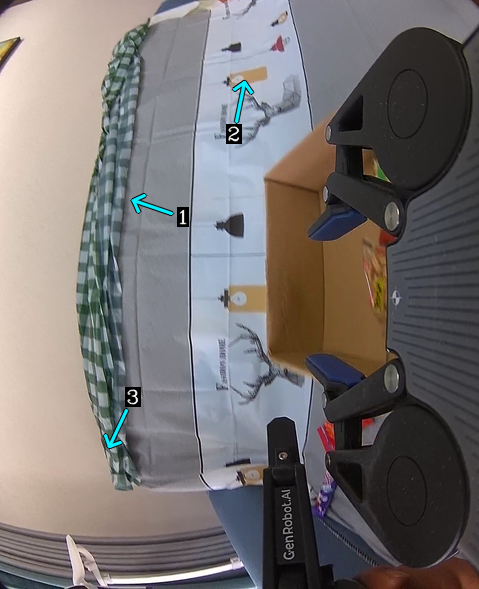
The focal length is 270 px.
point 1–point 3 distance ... 61.4 cm
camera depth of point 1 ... 61.5 cm
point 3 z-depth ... 54.0 cm
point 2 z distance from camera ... 59.2 cm
